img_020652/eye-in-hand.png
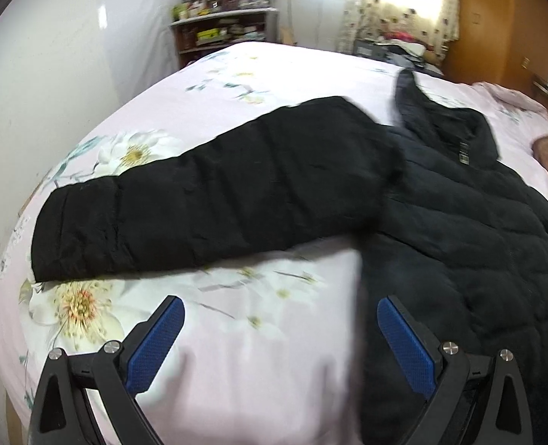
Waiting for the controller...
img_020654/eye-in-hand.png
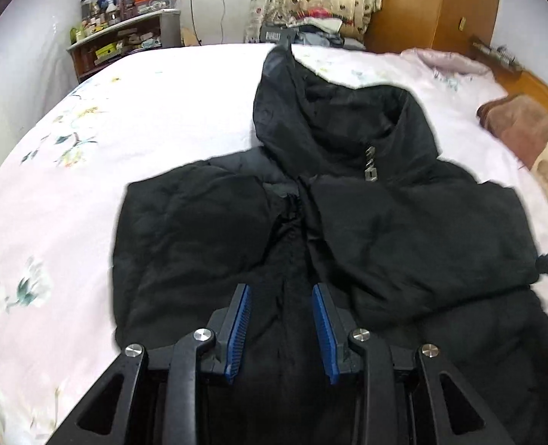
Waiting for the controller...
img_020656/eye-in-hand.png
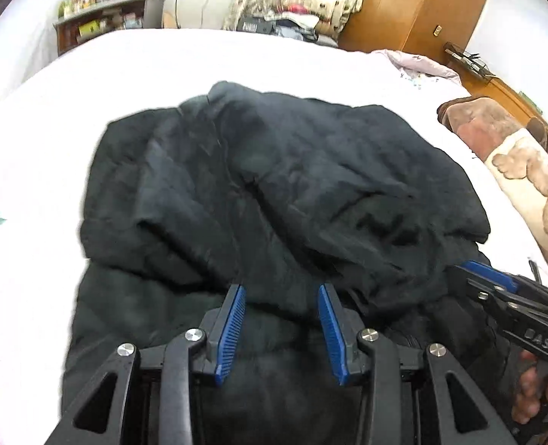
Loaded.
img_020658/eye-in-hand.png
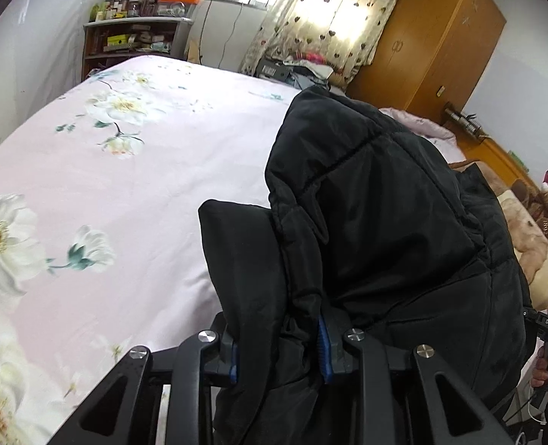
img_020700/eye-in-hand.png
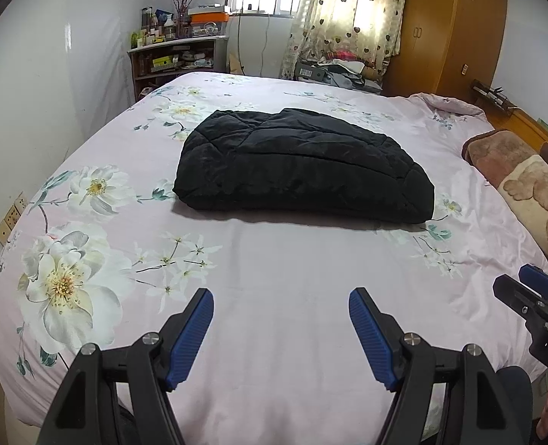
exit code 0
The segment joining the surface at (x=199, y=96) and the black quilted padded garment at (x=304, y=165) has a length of 61.1 cm.
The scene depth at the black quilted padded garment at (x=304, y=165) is 35.7 cm.
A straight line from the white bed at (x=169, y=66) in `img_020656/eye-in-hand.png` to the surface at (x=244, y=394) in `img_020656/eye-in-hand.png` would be 54.4 cm long.
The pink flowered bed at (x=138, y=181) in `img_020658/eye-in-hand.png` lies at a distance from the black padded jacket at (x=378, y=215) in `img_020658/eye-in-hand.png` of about 31.2 cm.
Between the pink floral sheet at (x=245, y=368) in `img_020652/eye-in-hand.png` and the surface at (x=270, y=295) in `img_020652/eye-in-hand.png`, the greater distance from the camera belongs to the surface at (x=270, y=295) in `img_020652/eye-in-hand.png`.
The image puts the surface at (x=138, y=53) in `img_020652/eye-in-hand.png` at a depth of 94.7 cm.
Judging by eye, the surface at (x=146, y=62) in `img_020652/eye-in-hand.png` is 103.7 cm from the camera.
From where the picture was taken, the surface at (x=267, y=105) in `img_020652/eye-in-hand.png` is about 38.1 cm away.
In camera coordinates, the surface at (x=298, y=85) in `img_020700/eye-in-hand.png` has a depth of 104.5 cm.
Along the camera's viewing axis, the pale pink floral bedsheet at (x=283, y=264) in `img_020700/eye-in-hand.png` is 32.2 cm out.
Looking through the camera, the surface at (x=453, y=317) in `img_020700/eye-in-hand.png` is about 27.6 cm away.
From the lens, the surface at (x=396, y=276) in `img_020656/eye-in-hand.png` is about 13.5 cm away.
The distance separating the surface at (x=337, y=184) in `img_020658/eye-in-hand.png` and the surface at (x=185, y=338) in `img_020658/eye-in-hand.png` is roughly 19.2 cm.
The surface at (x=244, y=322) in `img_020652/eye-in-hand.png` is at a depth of 16.3 cm.
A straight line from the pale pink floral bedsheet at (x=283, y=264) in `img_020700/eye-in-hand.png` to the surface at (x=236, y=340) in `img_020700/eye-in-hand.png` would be 12.4 cm long.
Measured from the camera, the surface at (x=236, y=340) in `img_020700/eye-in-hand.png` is 24.0 cm away.
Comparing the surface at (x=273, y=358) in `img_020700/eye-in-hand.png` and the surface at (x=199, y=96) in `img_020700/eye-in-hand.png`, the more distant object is the surface at (x=199, y=96) in `img_020700/eye-in-hand.png`.
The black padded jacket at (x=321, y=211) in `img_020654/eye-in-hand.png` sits 14.6 cm from the camera.
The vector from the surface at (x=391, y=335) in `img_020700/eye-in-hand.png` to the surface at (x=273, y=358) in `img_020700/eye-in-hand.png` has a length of 19.7 cm.
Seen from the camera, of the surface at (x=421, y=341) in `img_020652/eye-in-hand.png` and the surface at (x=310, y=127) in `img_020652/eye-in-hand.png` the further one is the surface at (x=310, y=127) in `img_020652/eye-in-hand.png`.
